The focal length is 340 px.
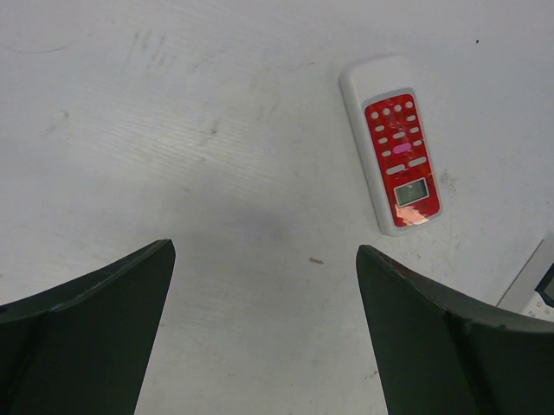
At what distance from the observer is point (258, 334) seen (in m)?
0.264

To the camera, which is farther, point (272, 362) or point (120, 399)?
point (272, 362)

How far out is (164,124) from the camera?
9.30 inches

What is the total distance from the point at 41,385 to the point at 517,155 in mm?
357

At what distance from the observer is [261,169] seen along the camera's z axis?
0.253 metres

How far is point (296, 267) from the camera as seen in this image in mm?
265

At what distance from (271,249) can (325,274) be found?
4.9cm

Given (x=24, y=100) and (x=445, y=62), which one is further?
(x=445, y=62)

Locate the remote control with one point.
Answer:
[394,147]

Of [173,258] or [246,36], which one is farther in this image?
[246,36]

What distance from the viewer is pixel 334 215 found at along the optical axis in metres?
0.267

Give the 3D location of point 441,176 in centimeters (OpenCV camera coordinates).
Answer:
(13.9, -2.9, 28.3)

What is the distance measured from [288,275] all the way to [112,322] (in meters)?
0.178

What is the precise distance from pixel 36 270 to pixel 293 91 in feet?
0.719

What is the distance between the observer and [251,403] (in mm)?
268

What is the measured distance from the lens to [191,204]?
0.803ft

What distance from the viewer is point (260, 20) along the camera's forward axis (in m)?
0.243

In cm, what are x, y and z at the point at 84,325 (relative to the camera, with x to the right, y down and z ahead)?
(-4.7, 2.8, 8.3)
